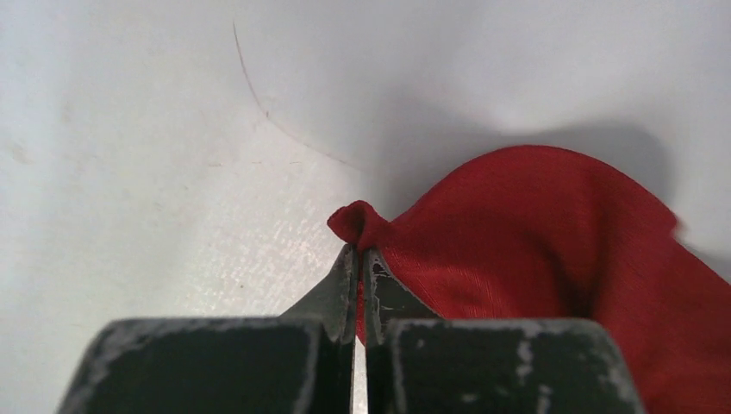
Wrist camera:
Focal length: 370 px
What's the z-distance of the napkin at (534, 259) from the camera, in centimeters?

About 18.1 centimeters

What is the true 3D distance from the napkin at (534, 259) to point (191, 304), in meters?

About 0.179 meters

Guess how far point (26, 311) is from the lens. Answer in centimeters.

About 19.4 centimeters

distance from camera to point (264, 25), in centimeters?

About 13.8 centimeters

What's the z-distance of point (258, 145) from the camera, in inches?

About 6.3 inches

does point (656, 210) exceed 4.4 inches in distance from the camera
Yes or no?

Yes

